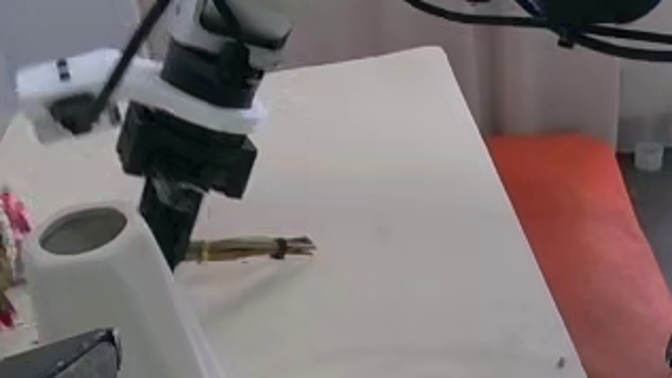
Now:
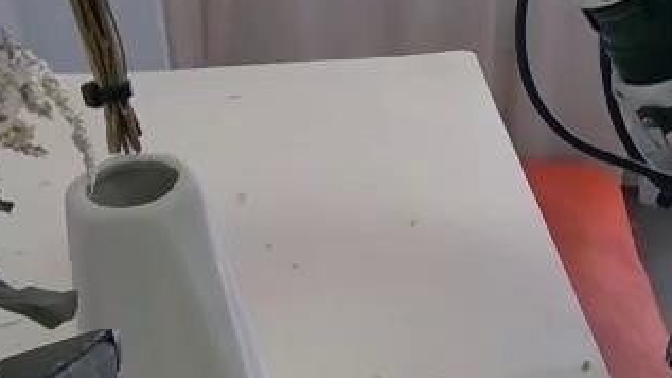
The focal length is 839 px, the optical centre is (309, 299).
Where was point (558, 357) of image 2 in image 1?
[534, 355]
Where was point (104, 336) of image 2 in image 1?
on the gripper
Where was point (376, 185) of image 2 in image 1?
[348, 193]
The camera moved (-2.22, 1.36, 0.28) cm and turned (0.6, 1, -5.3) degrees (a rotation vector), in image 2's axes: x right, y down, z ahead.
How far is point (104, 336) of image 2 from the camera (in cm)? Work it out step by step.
Match in image 1: it moves with the camera, so can't triangulate
Depth by eye ≈ 10.2 cm
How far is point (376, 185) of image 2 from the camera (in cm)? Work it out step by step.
Match in image 1: (348, 193)
Lens distortion: small
With the camera's turn undone = (348, 193) rotated by (-0.6, -1, 5.3) degrees = (343, 205)
Parallax in x = 343 − 376 = -33 px
Pixels from centre = 343 − 309 = 34 px
Depth = (focal length × move right − pixels from centre × move ahead) ÷ parallax = (839 × (-2.22) − 34 × 0.28) ÷ (-33) = (-1862.58 − 9.52) ÷ (-33) = -1872.1 ÷ (-33) = 56.7 cm
